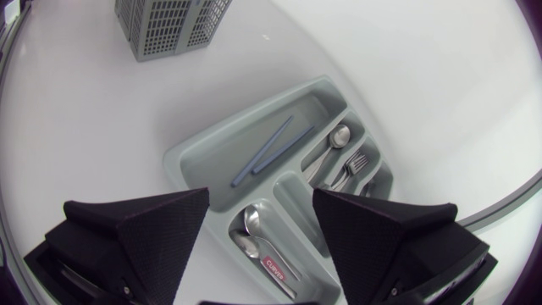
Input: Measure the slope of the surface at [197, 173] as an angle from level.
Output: 4°.
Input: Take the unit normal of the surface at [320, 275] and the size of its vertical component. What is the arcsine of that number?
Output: 9°.
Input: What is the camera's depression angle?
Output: 49°.
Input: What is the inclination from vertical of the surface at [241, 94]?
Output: 90°.
